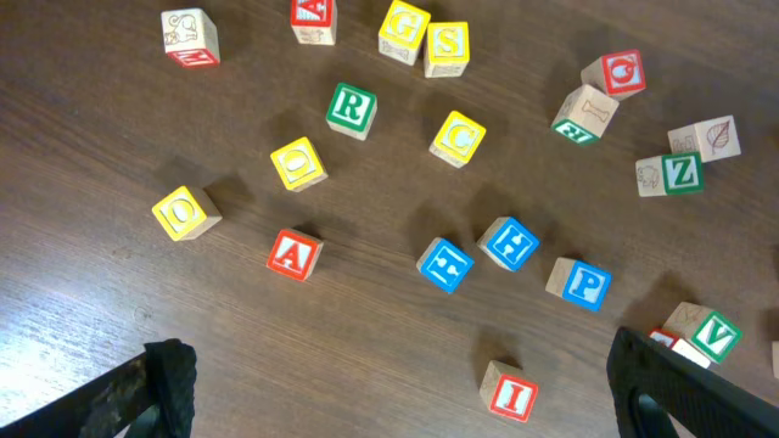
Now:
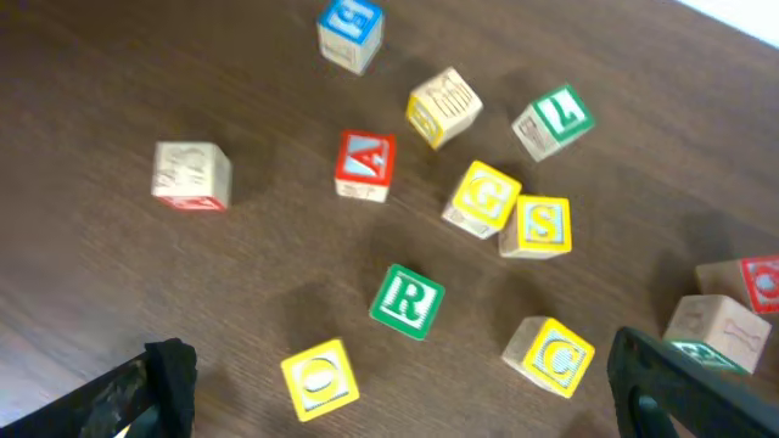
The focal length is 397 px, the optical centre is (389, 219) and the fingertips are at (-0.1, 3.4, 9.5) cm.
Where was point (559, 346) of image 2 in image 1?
[460, 129]
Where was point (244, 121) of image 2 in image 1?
out of view
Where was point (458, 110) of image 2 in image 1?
out of view
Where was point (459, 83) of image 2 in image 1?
out of view
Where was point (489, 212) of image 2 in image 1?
[407, 38]
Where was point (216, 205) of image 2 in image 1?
[210, 58]
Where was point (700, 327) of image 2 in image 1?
[568, 110]
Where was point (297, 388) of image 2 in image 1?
[283, 170]
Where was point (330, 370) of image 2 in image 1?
[302, 157]
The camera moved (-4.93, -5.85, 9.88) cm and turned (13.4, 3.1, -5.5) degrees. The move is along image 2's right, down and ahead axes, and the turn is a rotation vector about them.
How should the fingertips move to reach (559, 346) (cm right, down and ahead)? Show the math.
Same point in image 1: (460, 129)
Lens distortion: small
Corrected for the turn = (460, 129) rotated by (-13.4, -3.1, 5.5) degrees = (440, 230)
Disparity in x = 440 - 559 = -119 px
Pixels from centre = 440 - 389 = 51 px
Depth = (focal length · move right - pixels from centre · move ahead) / disparity = (397 · (-4.93) - 51 · 9.88) / (-119) = (-1957.21 - 503.88) / (-119) = -2461.09 / (-119) = 20.7 cm
Right of the camera ≈ 9.0 cm
Down from the camera ≈ 6.7 cm
From the fingertips = (right, down, depth) - fingertips = (9.0, 6.7, 20.7) - (-0.1, 3.4, 9.5) = (9.1, 3.3, 11.2) cm
Between the fingers? no
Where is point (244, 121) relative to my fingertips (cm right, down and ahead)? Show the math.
Same point in image 1: out of view, so can't triangulate
Depth by eye ≈ 25.2 cm
Right of the camera = (x - centre x) · depth / focal length = (244 - 389) · 25.2 / 397 = -9.2 cm
Down from the camera = (y - centre y) · depth / focal length = (121 - 219) · 25.2 / 397 = -6.2 cm
From the fingertips = (right, down, depth) - fingertips = (-9.2, -6.2, 25.2) - (-0.1, 3.4, 9.5) = (-9.1, -9.6, 15.7) cm
Between the fingers? no
